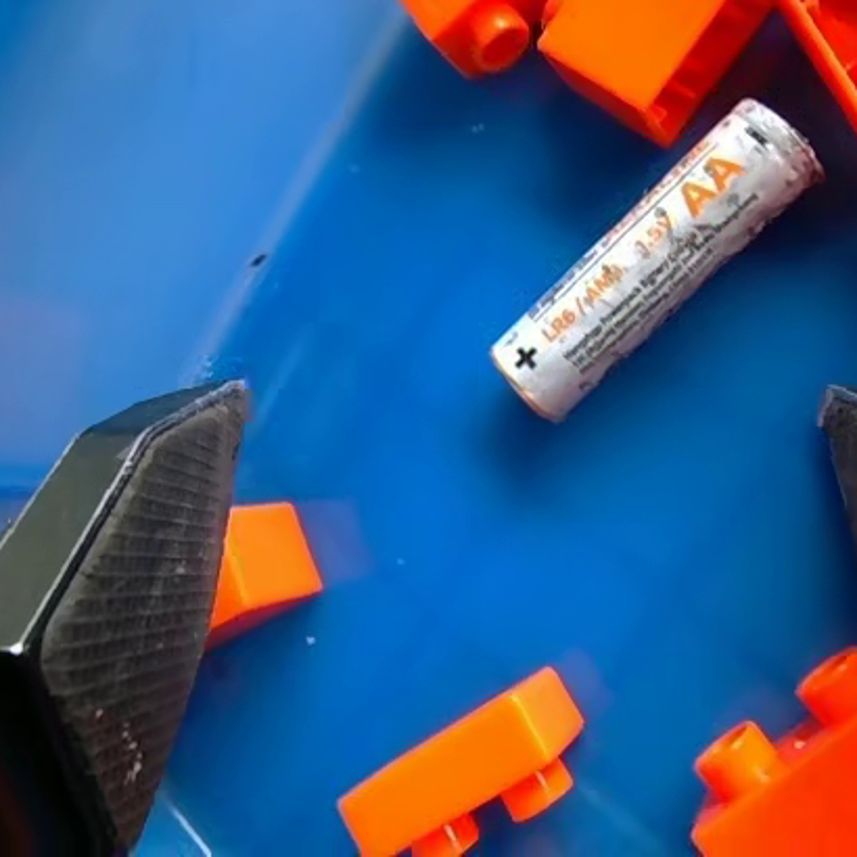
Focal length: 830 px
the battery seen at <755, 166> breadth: 1.2 centimetres
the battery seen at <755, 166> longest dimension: 4.5 centimetres
